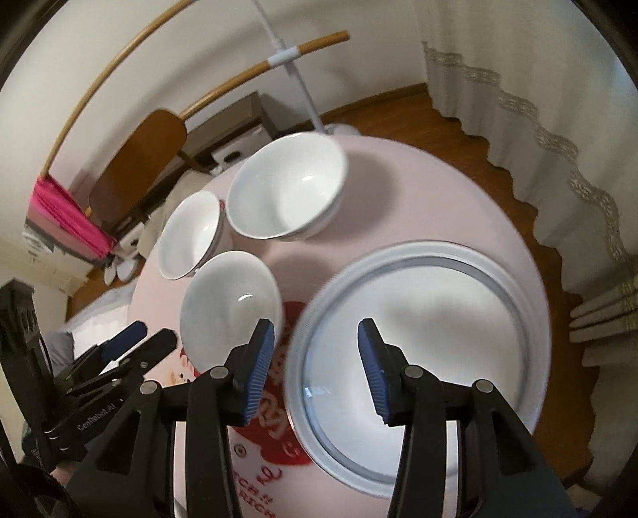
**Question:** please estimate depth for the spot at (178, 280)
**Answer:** Approx. 32.9 centimetres

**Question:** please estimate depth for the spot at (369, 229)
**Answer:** Approx. 25.1 centimetres

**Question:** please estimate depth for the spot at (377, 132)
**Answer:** Approx. 127.1 centimetres

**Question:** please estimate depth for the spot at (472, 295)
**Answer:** Approx. 16.7 centimetres

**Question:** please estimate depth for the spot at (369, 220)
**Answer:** Approx. 25.5 centimetres

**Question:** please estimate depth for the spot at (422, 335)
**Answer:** Approx. 17.7 centimetres

